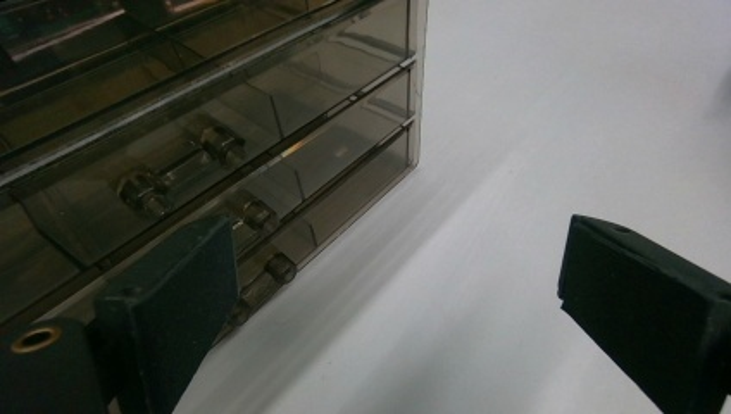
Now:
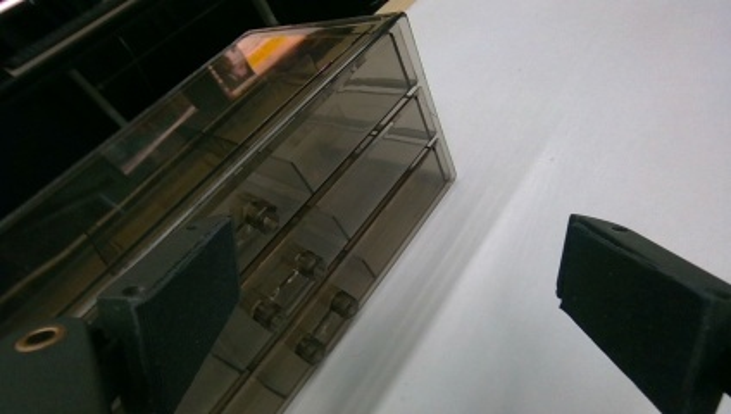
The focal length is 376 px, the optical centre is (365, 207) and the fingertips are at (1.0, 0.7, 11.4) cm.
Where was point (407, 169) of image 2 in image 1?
[376, 144]
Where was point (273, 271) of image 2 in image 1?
[213, 212]
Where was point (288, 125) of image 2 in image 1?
[275, 55]
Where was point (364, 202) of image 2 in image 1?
[328, 166]
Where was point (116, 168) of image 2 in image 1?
[3, 48]
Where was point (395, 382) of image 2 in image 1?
[319, 358]
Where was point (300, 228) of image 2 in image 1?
[258, 174]
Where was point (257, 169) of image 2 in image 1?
[222, 96]
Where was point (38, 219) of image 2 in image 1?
out of view
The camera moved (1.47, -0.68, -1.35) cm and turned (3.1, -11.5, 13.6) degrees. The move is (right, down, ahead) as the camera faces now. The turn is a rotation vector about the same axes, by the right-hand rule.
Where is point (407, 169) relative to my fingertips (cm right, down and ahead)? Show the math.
In image 1: (376, 144)
Lens distortion: small
Corrected for the turn = (376, 144) rotated by (-3.1, 11.5, -13.6) degrees = (439, 154)
Shift in x = 439 − 407 = 32 px
Pixels from centre = 439 − 365 = 74 px
Depth = (focal length × move right − pixels from centre × move ahead) ÷ shift = (376 × 1.47 − 74 × (-1.35)) ÷ 32 = (552.72 − (-99.9)) ÷ 32 = 652.62 ÷ 32 = 20.4 cm
Right of the camera = (x − centre x) × depth ÷ focal length = (407 − 365) × 20.4 ÷ 376 = 2.3 cm
Down from the camera = (y − centre y) × depth ÷ focal length = (169 − 207) × 20.4 ÷ 376 = -2.1 cm
Offset = (right, down, depth) − fingertips = (2.3, -2.1, 20.4) − (1.0, 0.7, 11.4) = (1.3, -2.8, 9.0) cm
Would closing now pinch that exact spot? no
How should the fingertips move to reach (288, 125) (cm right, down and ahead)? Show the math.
In image 1: (275, 55)
Lens distortion: small
Corrected for the turn = (275, 55) rotated by (-3.1, 11.5, -13.6) degrees = (324, 98)
Shift in x = 324 − 288 = 36 px
Pixels from centre = 324 − 365 = -41 px
Depth = (focal length × move right − pixels from centre × move ahead) ÷ shift = (376 × 1.47 − (-41) × (-1.35)) ÷ 36 = (552.72 − 55.35) ÷ 36 = 497.37 ÷ 36 = 13.8 cm
Right of the camera = (x − centre x) × depth ÷ focal length = (288 − 365) × 13.8 ÷ 376 = -2.8 cm
Down from the camera = (y − centre y) × depth ÷ focal length = (125 − 207) × 13.8 ÷ 376 = -3.0 cm
Offset = (right, down, depth) − fingertips = (-2.8, -3.0, 13.8) − (1.0, 0.7, 11.4) = (-3.8, -3.7, 2.4) cm
Would closing now pinch that exact spot? no
